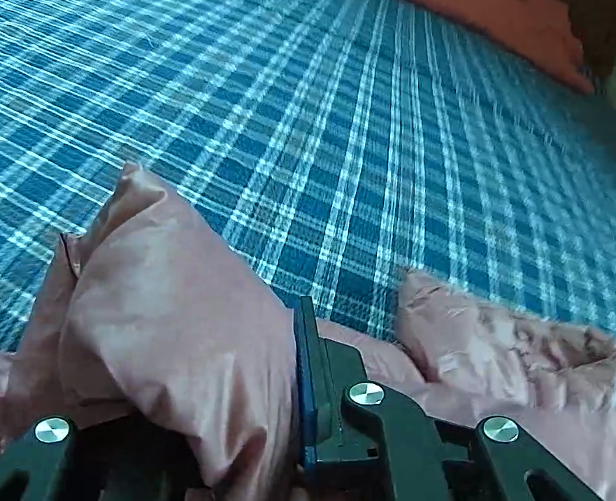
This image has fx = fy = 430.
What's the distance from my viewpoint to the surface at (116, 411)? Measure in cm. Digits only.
7.5
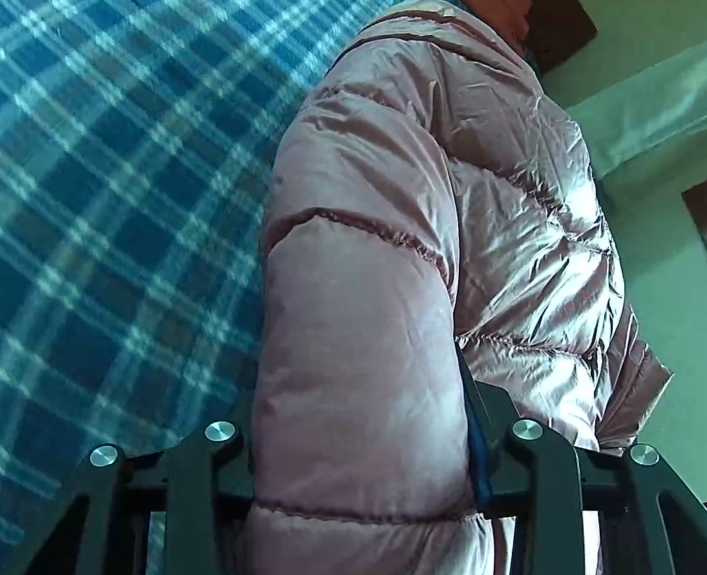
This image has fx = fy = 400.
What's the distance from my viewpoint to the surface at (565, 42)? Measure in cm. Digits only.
131.4
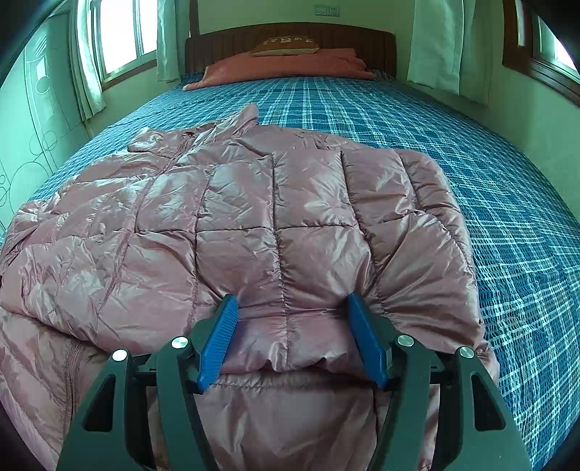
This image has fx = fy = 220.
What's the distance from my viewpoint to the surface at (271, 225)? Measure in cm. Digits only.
13.4
